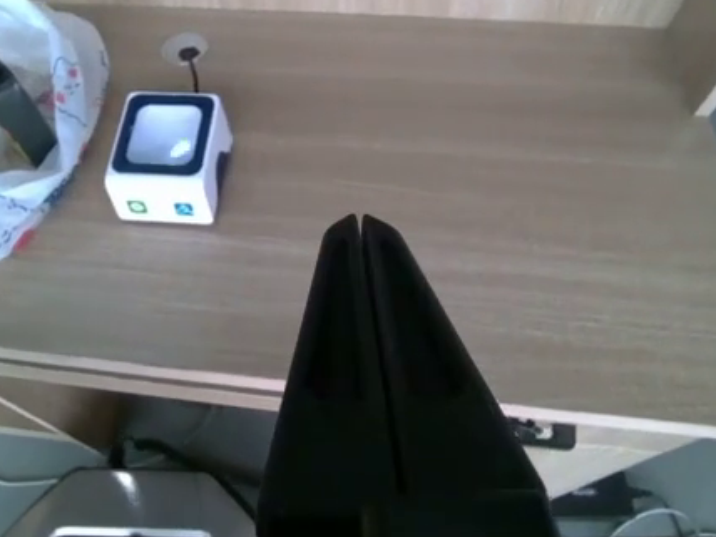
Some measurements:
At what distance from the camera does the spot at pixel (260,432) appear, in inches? 43.9 in
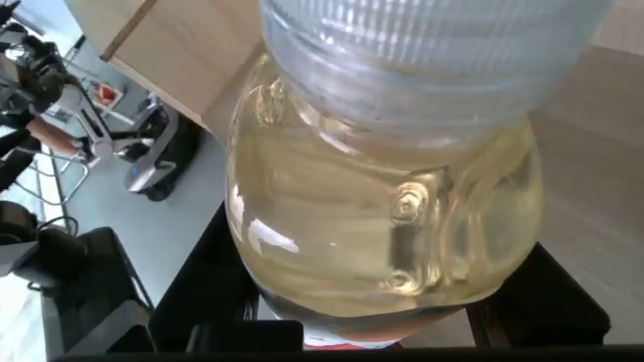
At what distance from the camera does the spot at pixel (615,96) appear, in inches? 15.8 in
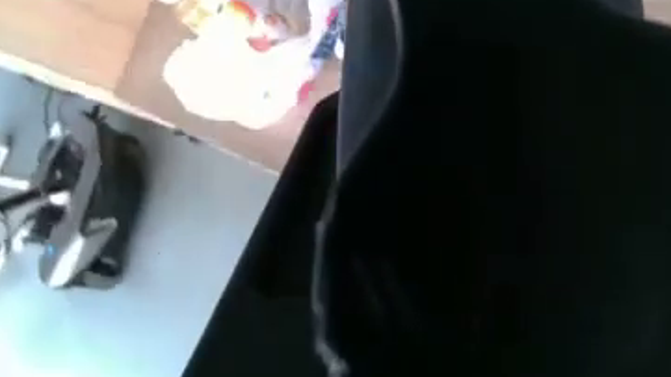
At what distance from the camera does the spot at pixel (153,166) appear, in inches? 89.4 in
